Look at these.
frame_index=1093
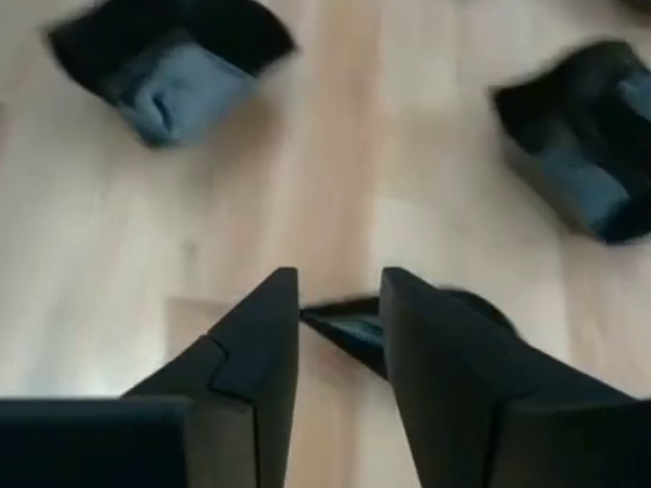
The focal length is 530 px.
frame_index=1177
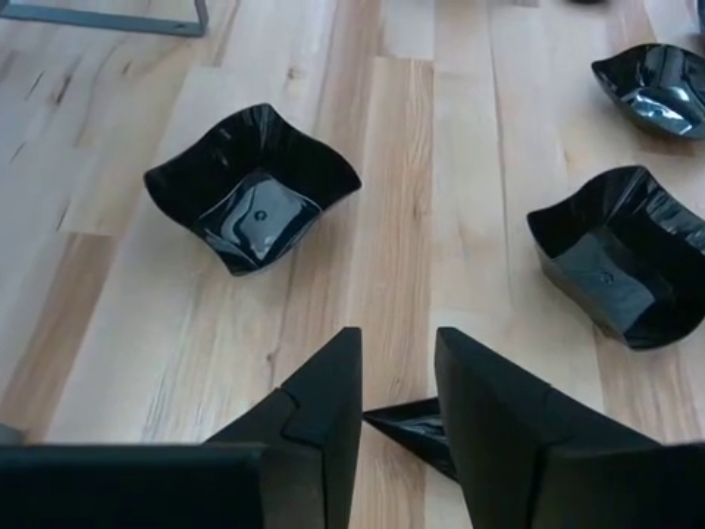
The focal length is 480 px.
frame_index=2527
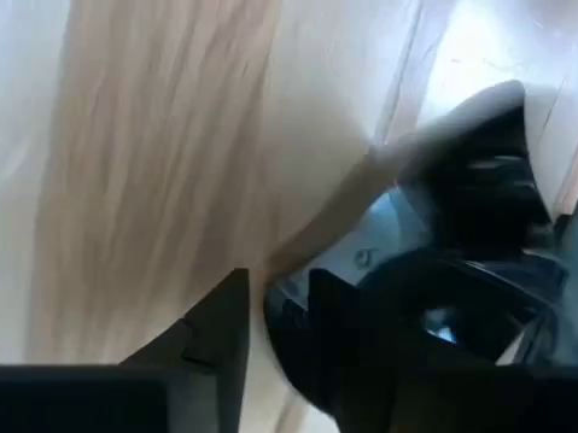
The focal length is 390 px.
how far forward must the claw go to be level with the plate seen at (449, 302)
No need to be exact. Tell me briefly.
Approximately 3 cm.
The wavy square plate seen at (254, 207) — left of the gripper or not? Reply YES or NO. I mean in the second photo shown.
YES
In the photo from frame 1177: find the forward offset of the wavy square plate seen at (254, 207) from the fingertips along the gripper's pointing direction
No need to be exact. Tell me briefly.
About 17 cm along the axis.
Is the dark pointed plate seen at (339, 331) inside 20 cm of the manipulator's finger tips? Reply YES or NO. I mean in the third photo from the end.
YES
